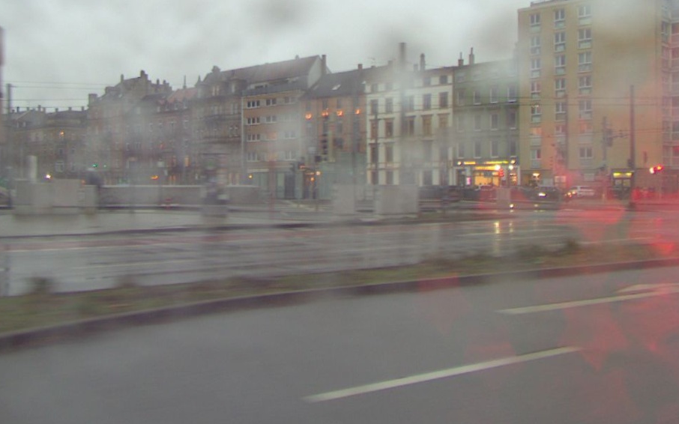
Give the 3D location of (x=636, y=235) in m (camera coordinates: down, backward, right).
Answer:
(0.50, -18.81, 6.82)

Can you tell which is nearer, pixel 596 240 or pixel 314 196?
pixel 596 240

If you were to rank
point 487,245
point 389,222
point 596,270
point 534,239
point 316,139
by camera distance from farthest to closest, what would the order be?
point 316,139 → point 389,222 → point 534,239 → point 487,245 → point 596,270

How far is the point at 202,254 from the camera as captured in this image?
2924 cm

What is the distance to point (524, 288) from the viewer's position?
1022 cm

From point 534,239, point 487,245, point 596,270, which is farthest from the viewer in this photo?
point 534,239

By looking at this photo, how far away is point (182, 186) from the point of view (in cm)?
5457

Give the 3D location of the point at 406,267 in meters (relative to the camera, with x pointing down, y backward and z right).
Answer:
(0.83, -12.04, 1.01)

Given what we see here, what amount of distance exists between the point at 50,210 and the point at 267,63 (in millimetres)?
16120

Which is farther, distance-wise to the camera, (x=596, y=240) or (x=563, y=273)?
(x=596, y=240)

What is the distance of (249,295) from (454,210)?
21692 mm

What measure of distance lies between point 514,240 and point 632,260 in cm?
196

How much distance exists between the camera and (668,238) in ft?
53.9

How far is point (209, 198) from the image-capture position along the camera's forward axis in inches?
1147

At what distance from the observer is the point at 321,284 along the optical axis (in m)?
9.14

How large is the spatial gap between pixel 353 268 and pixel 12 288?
5.23 meters

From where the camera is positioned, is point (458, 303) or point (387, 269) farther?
point (387, 269)

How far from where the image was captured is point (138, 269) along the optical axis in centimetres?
950

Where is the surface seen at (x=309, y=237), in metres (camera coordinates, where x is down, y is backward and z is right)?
(1.34, -41.88, -1.80)

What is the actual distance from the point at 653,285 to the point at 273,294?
526 cm

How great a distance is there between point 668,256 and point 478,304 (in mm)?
6899

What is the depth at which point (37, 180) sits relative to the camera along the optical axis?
95.3 feet

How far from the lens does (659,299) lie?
32.5ft
